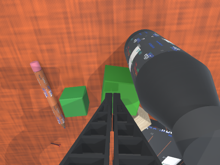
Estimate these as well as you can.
How far to go forward till I'm level with the cube at 74,101?

The cube at 74,101 is 2.6 cm ahead.

Fingertip proximity: the marker or the block at 121,85?

The nearer one: the block.

Q: lateral offset of the cube at 74,101 from the end effector's fingertips.

5.2 cm to the left to line up with the cube at 74,101.

You're looking through the wrist camera. How would you move to aim straight at the bolt?

The offset is 11.4 cm to the left and 14.9 cm down.

